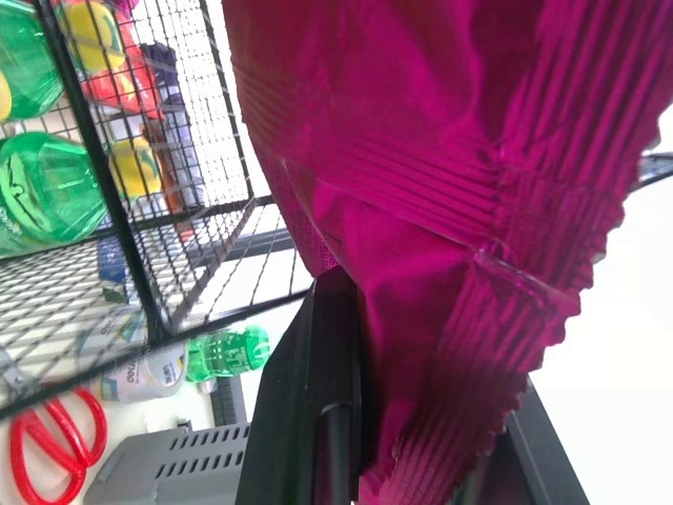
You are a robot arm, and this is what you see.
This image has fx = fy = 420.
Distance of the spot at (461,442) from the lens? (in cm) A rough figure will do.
6 centimeters

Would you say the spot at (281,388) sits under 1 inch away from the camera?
No

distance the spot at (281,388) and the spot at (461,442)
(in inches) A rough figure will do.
1 inch

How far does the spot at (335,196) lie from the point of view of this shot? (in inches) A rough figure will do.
3 inches

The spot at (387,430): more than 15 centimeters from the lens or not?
No

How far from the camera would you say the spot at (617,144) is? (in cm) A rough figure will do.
5 centimeters

